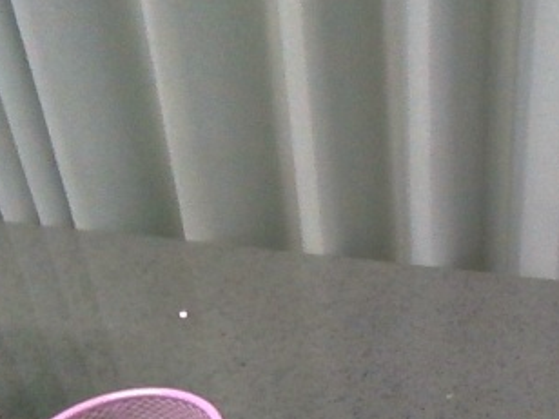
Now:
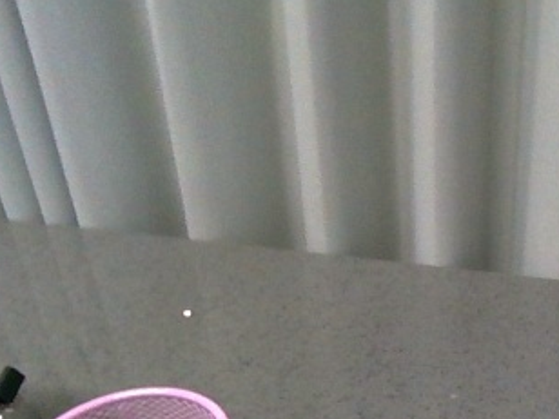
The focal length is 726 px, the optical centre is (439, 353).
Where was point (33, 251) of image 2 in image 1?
[29, 253]
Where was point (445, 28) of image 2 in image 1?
[440, 29]
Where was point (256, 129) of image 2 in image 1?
[252, 131]
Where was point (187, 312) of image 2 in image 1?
[183, 314]
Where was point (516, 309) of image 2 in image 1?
[511, 309]
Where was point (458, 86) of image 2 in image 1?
[453, 87]
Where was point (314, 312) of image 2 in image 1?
[310, 313]
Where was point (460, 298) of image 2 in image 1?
[455, 298]
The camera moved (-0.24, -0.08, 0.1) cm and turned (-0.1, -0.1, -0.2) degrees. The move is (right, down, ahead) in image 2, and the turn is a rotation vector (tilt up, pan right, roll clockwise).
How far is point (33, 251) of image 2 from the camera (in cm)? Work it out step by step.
Same point in image 1: (29, 253)
Lens distortion: small
Corrected for the turn = (29, 253) rotated by (0.1, 0.1, 0.2) degrees = (31, 250)
Shift in x = 31 - 33 = -2 px, too small to triangulate
Depth ≈ 72.5 cm
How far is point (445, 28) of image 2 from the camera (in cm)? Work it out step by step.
Same point in image 1: (440, 29)
Lens distortion: small
Corrected for the turn = (440, 29) rotated by (0.1, 0.1, 0.2) degrees = (442, 27)
Shift in x = 442 - 445 = -3 px, too small to triangulate
Depth ≈ 59.7 cm
